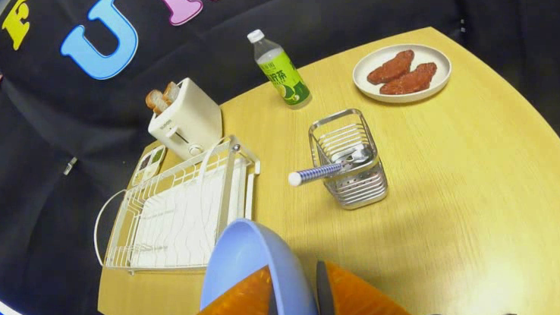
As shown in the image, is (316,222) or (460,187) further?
(316,222)

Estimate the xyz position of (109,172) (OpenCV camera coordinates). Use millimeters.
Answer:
(-865, 78, 1039)

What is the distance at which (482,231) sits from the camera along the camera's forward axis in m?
0.192

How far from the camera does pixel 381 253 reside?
246 millimetres

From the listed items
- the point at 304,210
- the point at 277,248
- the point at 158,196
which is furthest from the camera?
the point at 158,196

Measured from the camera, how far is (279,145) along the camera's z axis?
472 mm

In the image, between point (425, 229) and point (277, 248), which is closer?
point (277, 248)

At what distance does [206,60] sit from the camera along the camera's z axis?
0.697 metres

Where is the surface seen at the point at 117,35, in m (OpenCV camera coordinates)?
(-0.538, -0.452, 0.574)

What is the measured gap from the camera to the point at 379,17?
0.598m

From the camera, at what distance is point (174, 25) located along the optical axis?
0.593 meters

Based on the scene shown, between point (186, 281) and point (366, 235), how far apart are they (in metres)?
0.323

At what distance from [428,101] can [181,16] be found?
27.11 inches

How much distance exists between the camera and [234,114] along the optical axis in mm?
662

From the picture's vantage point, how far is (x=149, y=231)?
51.9 centimetres

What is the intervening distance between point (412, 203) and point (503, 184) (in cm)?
12.5

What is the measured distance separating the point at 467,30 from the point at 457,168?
779 millimetres

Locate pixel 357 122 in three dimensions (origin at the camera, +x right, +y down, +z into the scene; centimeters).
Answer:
(12.9, -6.8, 40.1)

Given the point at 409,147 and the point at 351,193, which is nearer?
the point at 351,193

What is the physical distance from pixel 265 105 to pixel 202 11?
1.269 feet

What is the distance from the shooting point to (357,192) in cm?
27.6

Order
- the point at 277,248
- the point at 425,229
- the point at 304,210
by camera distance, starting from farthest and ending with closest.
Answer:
the point at 304,210, the point at 425,229, the point at 277,248

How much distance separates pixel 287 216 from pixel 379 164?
168 mm
